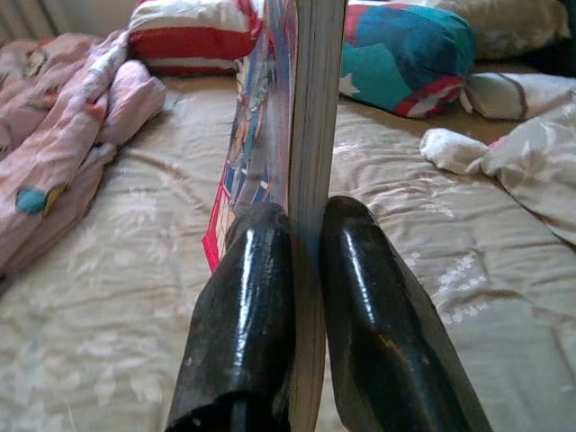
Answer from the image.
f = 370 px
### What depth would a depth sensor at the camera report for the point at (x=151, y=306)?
0.446 m

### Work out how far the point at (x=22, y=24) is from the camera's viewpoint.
1.204 m

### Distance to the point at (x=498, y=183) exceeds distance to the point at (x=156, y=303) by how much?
0.146 m

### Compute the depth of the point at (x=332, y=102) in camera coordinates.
0.081 m

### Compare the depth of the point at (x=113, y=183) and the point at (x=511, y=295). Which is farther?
the point at (x=113, y=183)

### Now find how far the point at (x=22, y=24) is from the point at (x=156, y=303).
1.287 m

